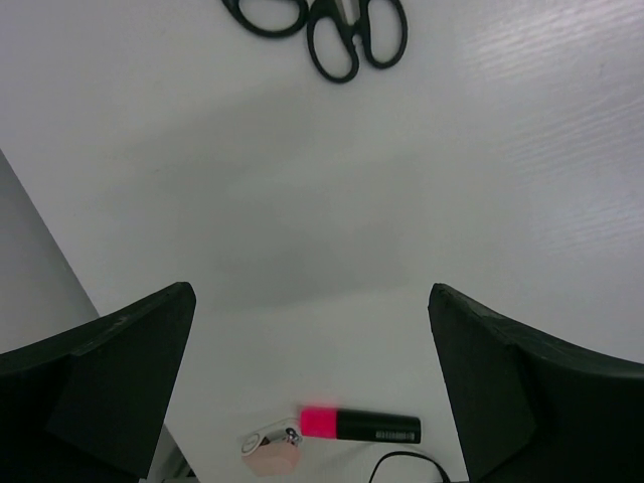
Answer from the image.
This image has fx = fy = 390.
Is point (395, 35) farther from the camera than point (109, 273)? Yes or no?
No.
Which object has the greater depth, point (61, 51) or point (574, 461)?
Point (61, 51).
